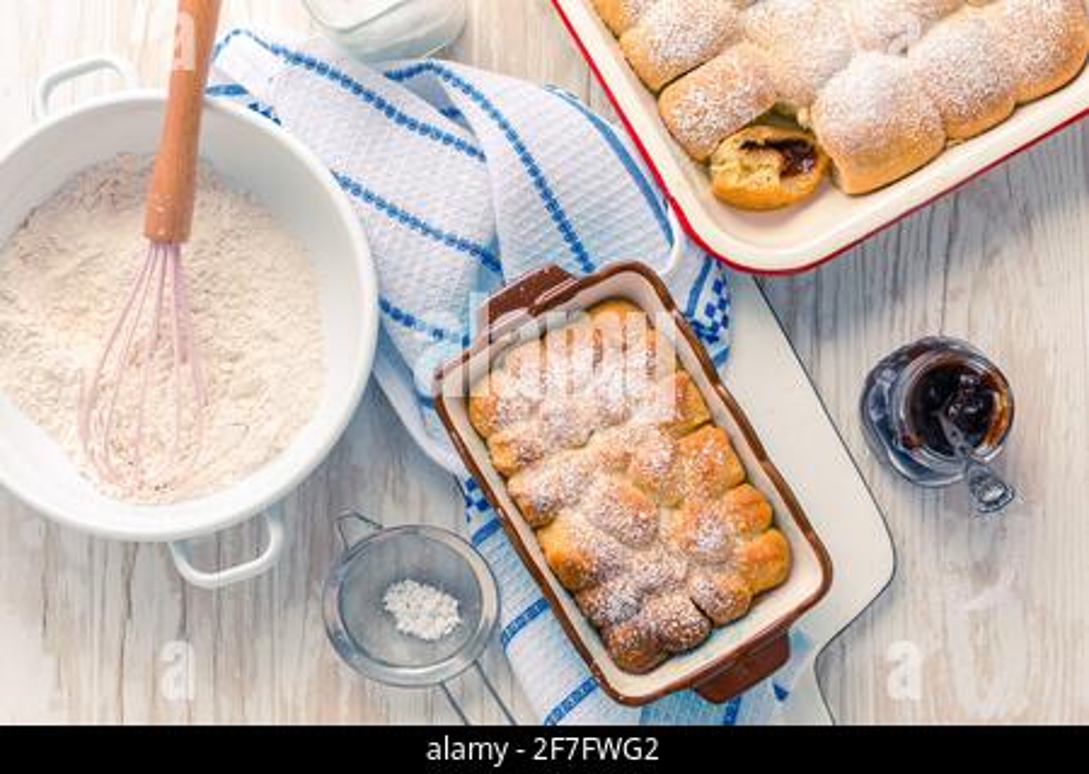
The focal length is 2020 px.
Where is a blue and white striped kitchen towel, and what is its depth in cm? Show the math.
Location: (458, 247)
Edge pixels: (395, 64), (681, 721)
Apparent size = sqrt((681 - 395)^2 + (721 - 64)^2) = 717 px
True size ≈ 38.9 cm
Distance from the camera = focal length * true size / apparent size = 2020 * 38.9 / 717 = 109.6 cm
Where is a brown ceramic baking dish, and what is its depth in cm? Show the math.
Location: (732, 642)
Edge pixels: (514, 284), (756, 680)
Apparent size = sqrt((756 - 514)^2 + (680 - 284)^2) = 464 px
True size ≈ 24.1 cm
Distance from the camera = focal length * true size / apparent size = 2020 * 24.1 / 464 = 104.9 cm
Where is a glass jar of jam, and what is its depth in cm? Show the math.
Location: (940, 417)
Edge pixels: (891, 354), (1007, 504)
Apparent size = sqrt((1007 - 891)^2 + (504 - 354)^2) = 190 px
True size ≈ 10.2 cm
Distance from the camera = focal length * true size / apparent size = 2020 * 10.2 / 190 = 108.4 cm
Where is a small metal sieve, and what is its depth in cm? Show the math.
Location: (378, 625)
Edge pixels: (337, 521), (514, 724)
Apparent size = sqrt((514 - 337)^2 + (724 - 521)^2) = 269 px
True size ≈ 14.8 cm
Distance from the camera = focal length * true size / apparent size = 2020 * 14.8 / 269 = 111.1 cm
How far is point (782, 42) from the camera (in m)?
1.086
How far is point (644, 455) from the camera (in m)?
1.048
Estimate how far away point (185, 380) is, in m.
1.052
